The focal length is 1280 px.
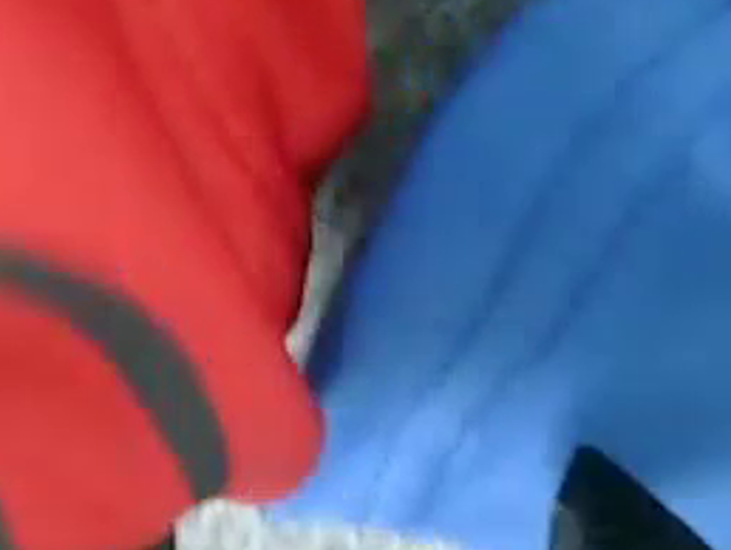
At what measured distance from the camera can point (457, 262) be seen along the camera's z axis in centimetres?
12.6

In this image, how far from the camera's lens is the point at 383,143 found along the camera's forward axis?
0.136 meters

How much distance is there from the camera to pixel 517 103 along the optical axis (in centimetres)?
12.1

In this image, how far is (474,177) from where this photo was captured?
12.3 cm

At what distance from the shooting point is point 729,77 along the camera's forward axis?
0.115m

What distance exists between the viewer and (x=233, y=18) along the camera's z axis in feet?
0.352

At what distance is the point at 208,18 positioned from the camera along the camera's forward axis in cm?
10.5

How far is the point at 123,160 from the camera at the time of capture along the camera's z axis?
8.5cm

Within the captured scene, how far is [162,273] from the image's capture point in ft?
0.288
